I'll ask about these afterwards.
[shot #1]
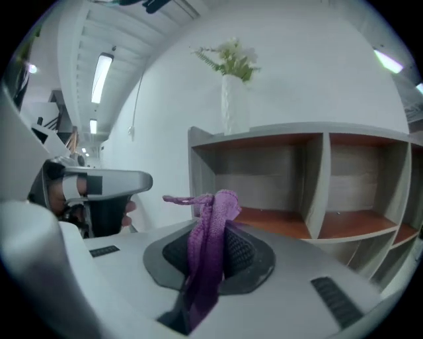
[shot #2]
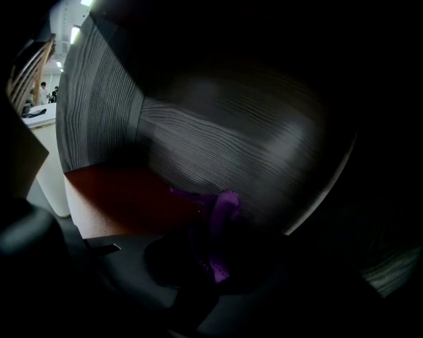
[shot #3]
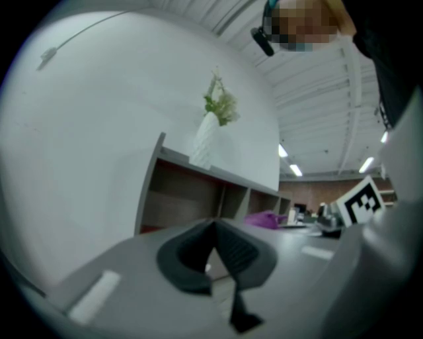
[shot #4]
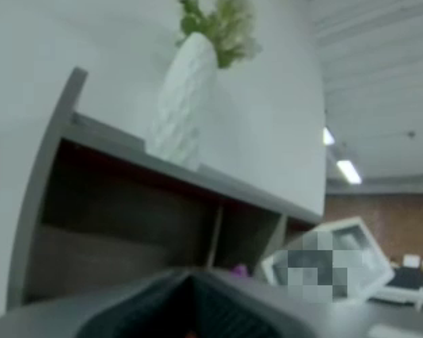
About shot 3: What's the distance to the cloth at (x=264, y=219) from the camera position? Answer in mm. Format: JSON {"result_mm": 149}
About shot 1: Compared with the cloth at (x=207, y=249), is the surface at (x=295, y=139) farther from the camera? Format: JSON {"result": true}
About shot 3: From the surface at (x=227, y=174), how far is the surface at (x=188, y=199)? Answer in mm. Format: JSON {"result_mm": 205}
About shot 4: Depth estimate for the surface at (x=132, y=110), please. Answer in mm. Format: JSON {"result_mm": 292}
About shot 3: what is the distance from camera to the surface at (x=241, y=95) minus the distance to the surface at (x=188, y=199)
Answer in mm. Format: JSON {"result_mm": 246}
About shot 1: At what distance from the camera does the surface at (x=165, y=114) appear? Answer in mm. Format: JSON {"result_mm": 540}
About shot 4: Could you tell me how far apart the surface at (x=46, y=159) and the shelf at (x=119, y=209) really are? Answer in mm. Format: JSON {"result_mm": 172}
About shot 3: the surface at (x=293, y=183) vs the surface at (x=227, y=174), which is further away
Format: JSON {"result": "surface at (x=293, y=183)"}
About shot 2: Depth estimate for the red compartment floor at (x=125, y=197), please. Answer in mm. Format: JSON {"result_mm": 97}
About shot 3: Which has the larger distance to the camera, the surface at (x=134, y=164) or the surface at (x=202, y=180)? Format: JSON {"result": "surface at (x=202, y=180)"}
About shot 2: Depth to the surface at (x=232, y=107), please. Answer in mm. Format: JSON {"result_mm": 95}
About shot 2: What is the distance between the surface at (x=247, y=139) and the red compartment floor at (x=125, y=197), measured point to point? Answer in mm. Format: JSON {"result_mm": 157}
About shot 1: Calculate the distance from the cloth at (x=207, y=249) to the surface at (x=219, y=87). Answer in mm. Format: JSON {"result_mm": 502}
